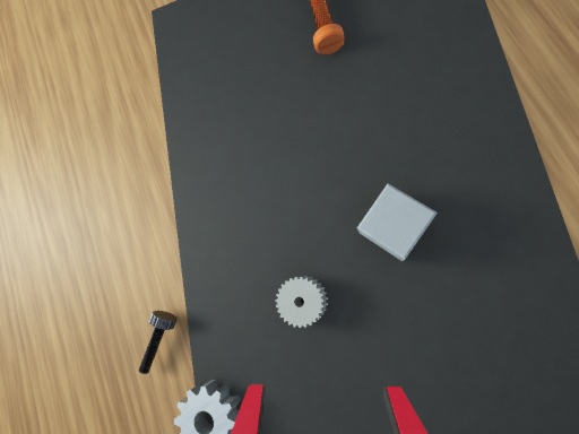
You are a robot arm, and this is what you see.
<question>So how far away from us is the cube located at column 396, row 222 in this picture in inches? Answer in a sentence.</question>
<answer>In this image, the depth of the cube located at column 396, row 222 is roughly 7.8 in.</answer>
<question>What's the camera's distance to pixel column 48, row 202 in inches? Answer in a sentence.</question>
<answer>The distance between the camera and pixel column 48, row 202 comes out to 12.5 in.</answer>
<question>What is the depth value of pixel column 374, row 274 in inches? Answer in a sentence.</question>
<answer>Pixel column 374, row 274 appears at a camera distance of 9.1 in.</answer>
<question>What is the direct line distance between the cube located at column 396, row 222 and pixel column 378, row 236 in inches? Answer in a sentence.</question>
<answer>Going straight from the cube located at column 396, row 222 to pixel column 378, row 236 covers 0.5 in.</answer>
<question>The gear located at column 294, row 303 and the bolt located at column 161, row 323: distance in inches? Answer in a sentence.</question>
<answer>The vector from the gear located at column 294, row 303 to the bolt located at column 161, row 323 has a length of 4.1 in.</answer>
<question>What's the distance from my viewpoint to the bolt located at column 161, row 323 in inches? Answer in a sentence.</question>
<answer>Looking through the camera, the bolt located at column 161, row 323 is about 9.7 in away.</answer>
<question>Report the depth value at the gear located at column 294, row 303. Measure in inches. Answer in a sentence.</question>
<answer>The camera is separated from the gear located at column 294, row 303 by 8.8 in.</answer>
